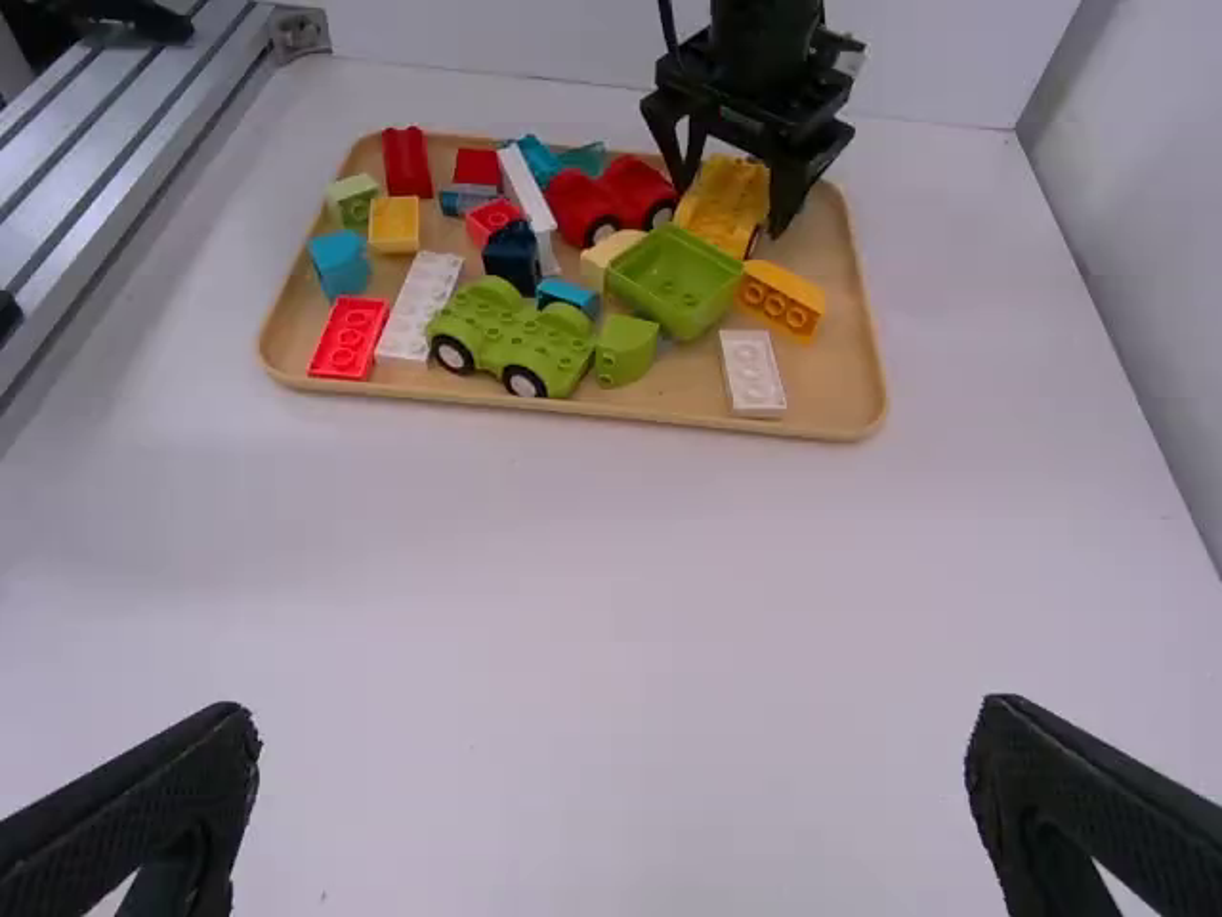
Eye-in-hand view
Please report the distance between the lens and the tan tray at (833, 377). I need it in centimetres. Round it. approx. 47 cm
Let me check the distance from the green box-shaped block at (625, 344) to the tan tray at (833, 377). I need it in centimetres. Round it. approx. 14 cm
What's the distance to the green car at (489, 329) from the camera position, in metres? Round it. approx. 0.44 m
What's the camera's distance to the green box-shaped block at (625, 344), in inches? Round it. approx. 17 in
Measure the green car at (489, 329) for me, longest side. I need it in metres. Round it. approx. 0.09 m
